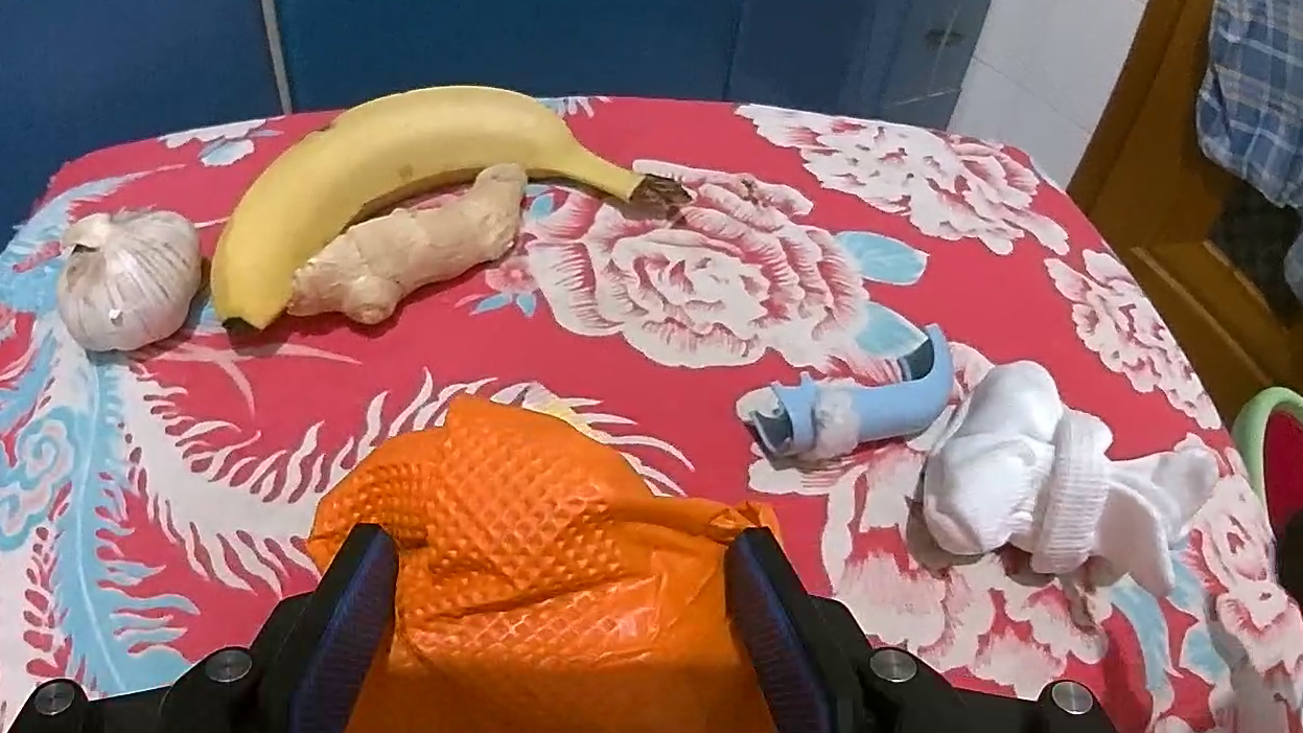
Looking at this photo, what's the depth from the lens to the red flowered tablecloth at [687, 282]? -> about 0.209 metres
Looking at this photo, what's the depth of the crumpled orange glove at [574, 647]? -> about 0.096 metres
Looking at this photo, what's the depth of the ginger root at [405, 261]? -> about 0.186 metres
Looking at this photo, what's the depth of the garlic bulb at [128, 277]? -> about 0.160 metres
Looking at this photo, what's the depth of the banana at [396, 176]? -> about 0.213 metres
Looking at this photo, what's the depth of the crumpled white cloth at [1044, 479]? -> about 0.128 metres
